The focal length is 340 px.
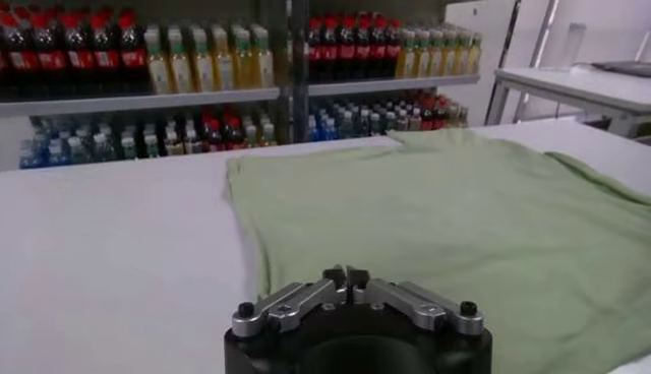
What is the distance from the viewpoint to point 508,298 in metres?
0.318

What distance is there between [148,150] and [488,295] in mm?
1216

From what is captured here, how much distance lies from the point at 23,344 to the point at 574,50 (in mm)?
1881

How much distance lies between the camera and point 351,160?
1.852ft

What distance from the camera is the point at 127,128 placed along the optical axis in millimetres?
1239

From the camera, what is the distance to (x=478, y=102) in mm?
2269

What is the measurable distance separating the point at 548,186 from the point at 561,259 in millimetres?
186

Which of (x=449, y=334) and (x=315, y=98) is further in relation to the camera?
(x=315, y=98)

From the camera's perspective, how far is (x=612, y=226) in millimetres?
431

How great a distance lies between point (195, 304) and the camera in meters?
0.305

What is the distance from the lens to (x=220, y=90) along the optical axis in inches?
47.19

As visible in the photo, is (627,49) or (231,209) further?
(627,49)

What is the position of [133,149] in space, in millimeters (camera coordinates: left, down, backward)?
(678, -150, -1178)

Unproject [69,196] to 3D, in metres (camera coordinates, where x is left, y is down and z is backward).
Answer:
(0.345, 0.006, -0.447)

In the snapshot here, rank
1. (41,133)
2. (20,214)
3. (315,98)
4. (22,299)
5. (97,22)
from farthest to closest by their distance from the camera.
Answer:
(315,98) > (41,133) > (97,22) > (20,214) > (22,299)

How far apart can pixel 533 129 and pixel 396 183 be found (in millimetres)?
466

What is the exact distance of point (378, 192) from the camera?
482mm

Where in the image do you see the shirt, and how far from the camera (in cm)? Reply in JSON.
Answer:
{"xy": [438, 214], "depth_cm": 43.7}
